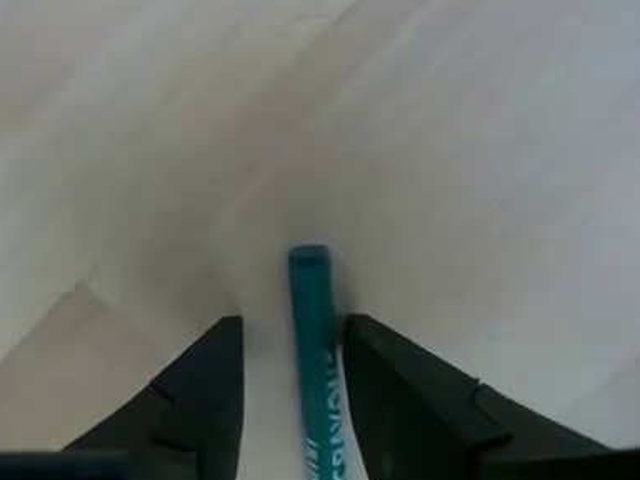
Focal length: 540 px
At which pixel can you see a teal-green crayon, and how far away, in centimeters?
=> column 310, row 382, 10.9 centimeters
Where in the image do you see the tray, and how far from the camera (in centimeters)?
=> I can't spot any tray.
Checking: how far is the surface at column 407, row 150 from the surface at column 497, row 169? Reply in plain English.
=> It's about 1.8 centimeters.
